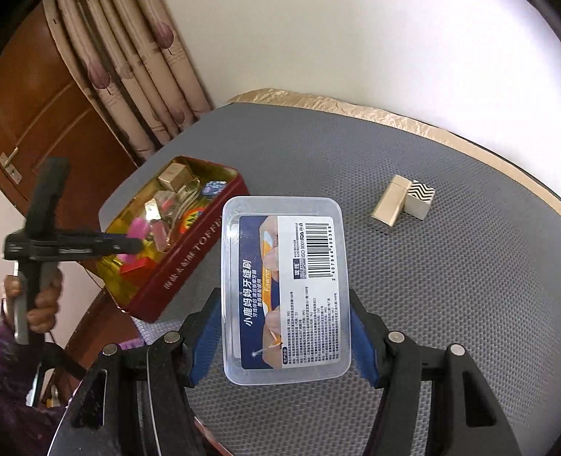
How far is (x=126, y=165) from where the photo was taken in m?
0.846

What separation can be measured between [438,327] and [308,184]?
25.4 cm

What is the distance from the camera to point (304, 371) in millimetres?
88

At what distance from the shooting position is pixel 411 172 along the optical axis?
0.287 m

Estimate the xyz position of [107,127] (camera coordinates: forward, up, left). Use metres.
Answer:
(0.673, 0.435, 0.740)

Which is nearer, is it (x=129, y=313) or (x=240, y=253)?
(x=240, y=253)

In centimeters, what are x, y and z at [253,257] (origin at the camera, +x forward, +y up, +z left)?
(10.4, -1.4, 1.3)

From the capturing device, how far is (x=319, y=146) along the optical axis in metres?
0.370

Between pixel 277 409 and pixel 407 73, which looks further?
pixel 407 73

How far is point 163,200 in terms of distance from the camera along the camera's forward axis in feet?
1.137

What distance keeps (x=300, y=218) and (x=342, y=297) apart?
0.045 m

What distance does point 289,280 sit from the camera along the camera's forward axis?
101 mm

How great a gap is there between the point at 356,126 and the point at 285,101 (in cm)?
23.4

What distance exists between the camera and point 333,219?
0.115 metres

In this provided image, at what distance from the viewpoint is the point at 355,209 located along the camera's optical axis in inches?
10.87

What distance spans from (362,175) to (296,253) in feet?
0.807

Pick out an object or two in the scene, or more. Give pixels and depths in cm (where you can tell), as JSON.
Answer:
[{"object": "grey table", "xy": [449, 297], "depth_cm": 17.9}, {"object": "clear plastic box", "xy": [285, 290]}]

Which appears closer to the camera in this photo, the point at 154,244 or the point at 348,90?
the point at 154,244
